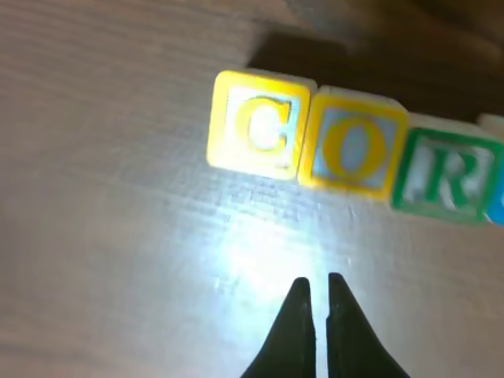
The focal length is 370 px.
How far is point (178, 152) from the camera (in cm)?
15.4
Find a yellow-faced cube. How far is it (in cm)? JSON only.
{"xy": [358, 120], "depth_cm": 11.2}
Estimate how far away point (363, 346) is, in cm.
6.0
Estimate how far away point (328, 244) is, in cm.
15.8
